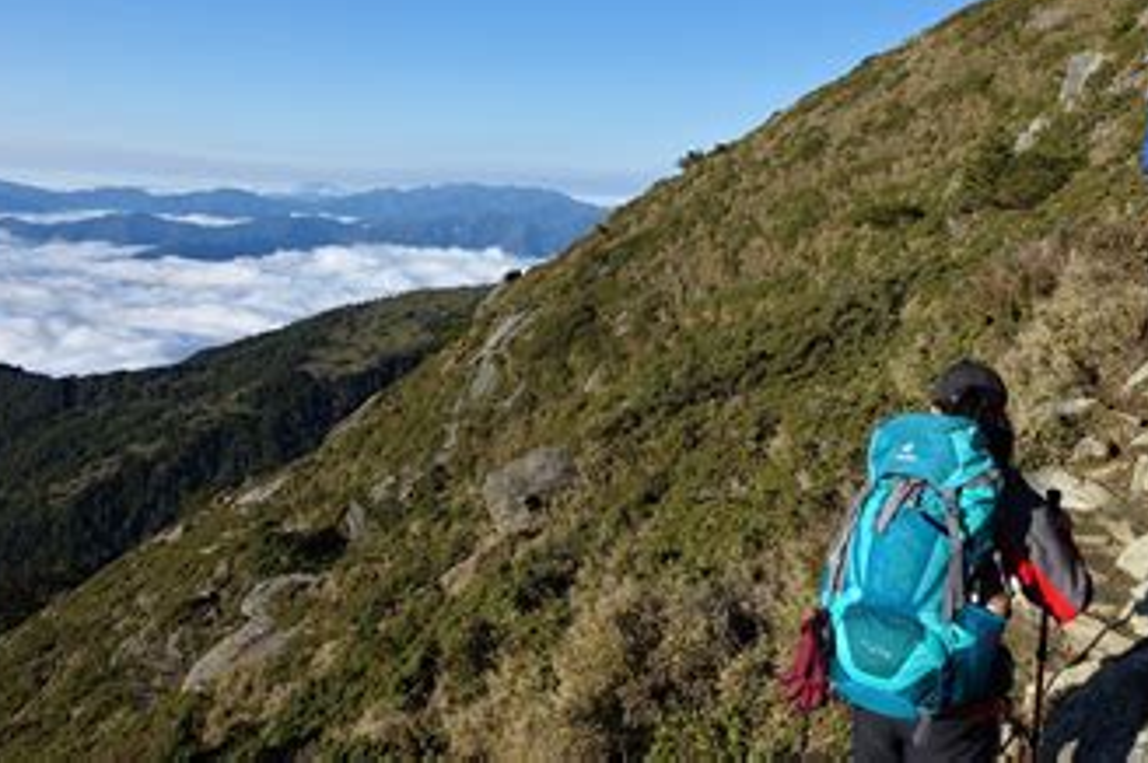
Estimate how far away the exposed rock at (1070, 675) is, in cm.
651.2
